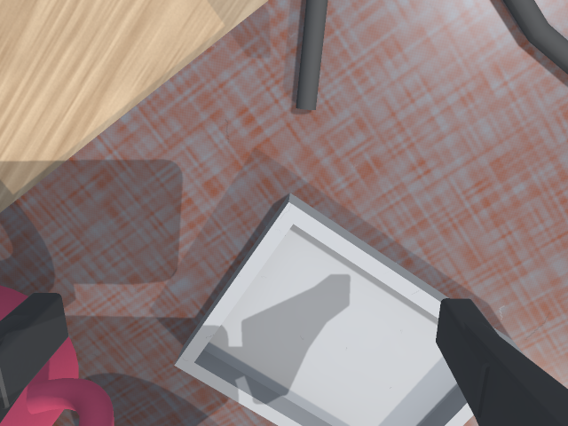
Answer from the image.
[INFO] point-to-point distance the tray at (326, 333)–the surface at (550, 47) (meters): 0.12
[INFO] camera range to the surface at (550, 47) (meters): 0.13
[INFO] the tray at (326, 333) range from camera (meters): 0.16
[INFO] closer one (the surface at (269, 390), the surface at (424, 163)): surface at (424, 163)
